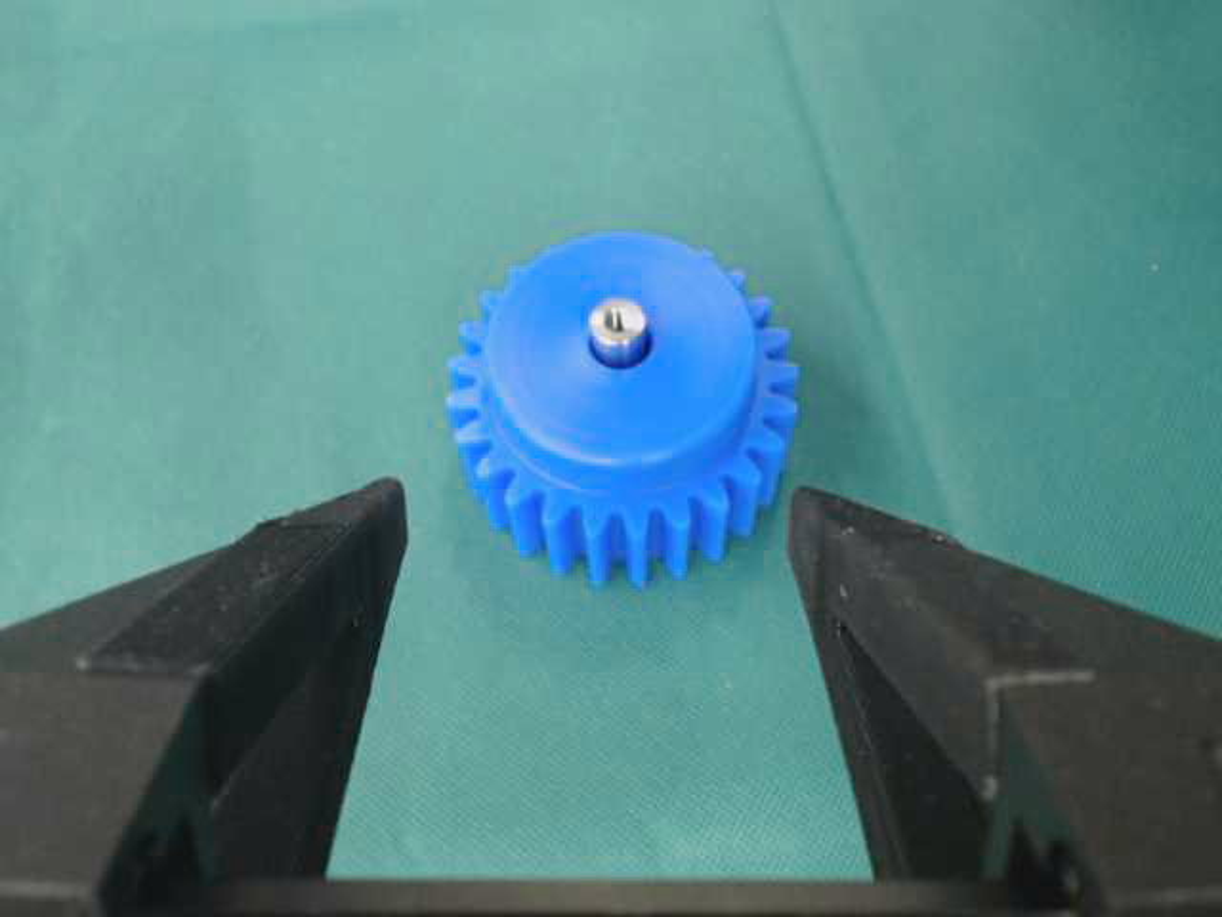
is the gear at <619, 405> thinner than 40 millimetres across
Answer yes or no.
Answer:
no
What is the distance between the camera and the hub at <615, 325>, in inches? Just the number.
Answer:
10.5
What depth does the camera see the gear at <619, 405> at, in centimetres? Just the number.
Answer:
25.9
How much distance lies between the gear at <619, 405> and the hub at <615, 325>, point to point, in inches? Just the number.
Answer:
0.7
